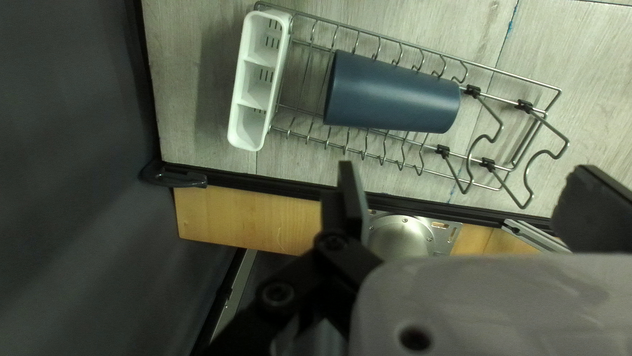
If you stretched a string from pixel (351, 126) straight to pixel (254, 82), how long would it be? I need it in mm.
Roughly 123 mm.

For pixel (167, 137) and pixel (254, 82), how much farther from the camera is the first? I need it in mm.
by 153 mm

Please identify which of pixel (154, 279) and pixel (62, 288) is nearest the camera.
It's pixel (62, 288).

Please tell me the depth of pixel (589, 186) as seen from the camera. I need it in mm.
I'd say 131 mm.

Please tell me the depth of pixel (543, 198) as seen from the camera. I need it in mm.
Maybe 532 mm.

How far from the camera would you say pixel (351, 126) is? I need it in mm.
426 mm.

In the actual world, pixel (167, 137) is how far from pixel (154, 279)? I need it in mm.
Around 227 mm.

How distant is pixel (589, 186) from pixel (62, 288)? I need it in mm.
Roughly 481 mm in a straight line.

